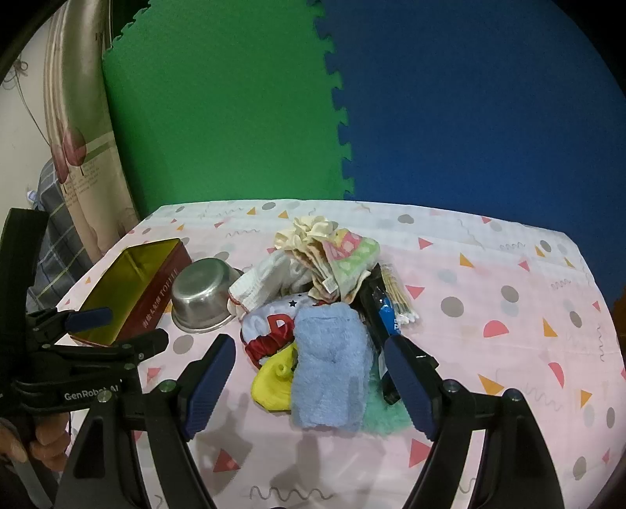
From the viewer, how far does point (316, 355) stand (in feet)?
0.592

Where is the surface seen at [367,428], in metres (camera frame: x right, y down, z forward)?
(0.047, 0.130, 0.163)

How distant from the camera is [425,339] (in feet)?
0.753

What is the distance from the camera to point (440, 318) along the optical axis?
0.805 ft

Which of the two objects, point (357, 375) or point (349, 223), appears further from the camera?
point (349, 223)

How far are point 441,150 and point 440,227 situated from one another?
146 millimetres

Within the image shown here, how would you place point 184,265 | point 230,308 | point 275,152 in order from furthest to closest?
1. point 275,152
2. point 184,265
3. point 230,308

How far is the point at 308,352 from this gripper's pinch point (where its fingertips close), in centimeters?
6.0

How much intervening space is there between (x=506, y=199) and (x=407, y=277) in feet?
0.982

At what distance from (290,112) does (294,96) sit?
0.116ft

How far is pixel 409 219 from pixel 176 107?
2.069ft

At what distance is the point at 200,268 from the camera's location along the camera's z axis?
0.316 meters

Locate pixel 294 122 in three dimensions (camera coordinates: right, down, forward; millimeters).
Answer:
(-30, -296, 417)

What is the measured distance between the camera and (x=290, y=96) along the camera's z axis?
378 mm

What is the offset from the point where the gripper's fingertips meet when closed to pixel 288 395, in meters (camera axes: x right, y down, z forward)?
(-0.019, 0.071, 0.059)

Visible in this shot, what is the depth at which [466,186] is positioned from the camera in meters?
0.367

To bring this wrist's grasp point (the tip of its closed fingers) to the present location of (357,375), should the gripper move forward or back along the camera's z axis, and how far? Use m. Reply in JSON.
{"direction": "forward", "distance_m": 0.037}

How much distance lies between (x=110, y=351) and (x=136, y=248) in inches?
15.59

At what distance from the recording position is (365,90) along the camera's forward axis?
328 mm

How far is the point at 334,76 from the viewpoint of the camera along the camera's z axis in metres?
0.326

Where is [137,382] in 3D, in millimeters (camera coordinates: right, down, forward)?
(-91, 60, 94)

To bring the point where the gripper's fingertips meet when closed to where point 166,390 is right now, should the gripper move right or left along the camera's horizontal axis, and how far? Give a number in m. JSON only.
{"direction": "left", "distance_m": 0.054}

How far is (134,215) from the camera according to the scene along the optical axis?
2.267 feet

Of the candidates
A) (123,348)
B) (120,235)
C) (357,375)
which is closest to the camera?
(123,348)

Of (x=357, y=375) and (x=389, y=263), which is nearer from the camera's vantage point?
(x=357, y=375)

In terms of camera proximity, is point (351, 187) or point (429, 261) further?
point (351, 187)

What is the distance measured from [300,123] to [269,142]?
0.084 metres
